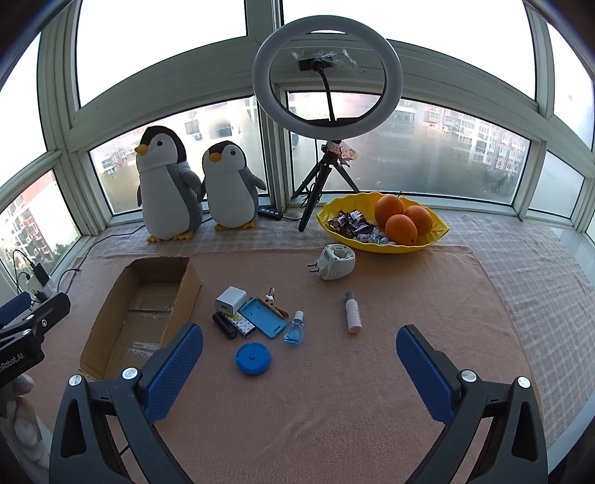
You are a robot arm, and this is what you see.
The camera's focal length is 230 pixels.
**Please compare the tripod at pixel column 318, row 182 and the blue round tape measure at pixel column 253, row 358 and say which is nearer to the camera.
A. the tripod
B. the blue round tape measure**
B. the blue round tape measure

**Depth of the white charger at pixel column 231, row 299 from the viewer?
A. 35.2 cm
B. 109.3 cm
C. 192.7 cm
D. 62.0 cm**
A. 35.2 cm

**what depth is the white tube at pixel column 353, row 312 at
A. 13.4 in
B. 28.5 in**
A. 13.4 in

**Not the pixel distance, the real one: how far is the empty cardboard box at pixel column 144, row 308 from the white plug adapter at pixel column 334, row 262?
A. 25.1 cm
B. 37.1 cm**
B. 37.1 cm

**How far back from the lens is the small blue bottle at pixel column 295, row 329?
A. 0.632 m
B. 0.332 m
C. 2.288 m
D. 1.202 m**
B. 0.332 m

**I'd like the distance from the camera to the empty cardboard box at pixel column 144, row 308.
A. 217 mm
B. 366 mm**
B. 366 mm

